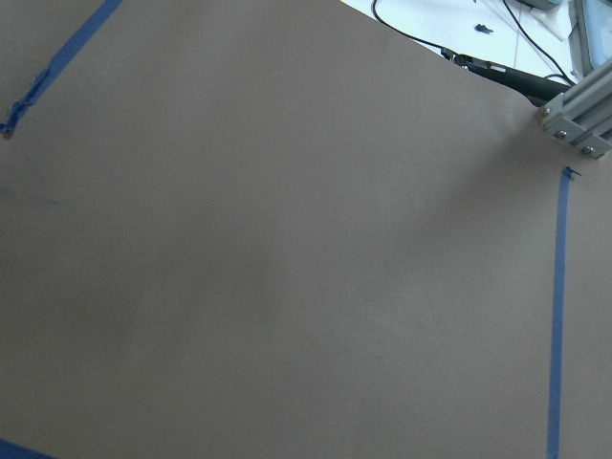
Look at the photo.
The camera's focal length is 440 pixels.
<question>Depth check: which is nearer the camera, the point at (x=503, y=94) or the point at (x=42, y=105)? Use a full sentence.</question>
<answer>Between the point at (x=42, y=105) and the point at (x=503, y=94), the nearer to the camera turns out to be the point at (x=42, y=105).</answer>
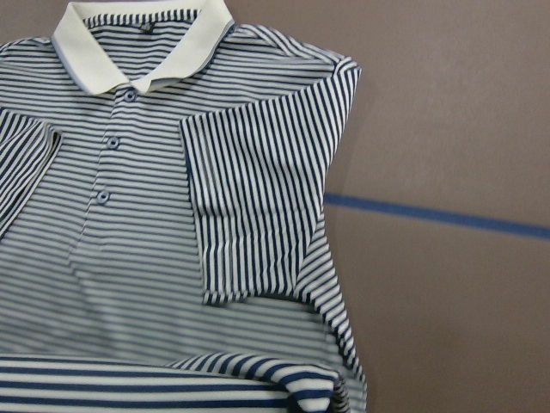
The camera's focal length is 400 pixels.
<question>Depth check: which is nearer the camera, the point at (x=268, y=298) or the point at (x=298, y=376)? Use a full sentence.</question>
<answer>Between the point at (x=298, y=376) and the point at (x=268, y=298), the nearer to the camera turns out to be the point at (x=298, y=376).</answer>
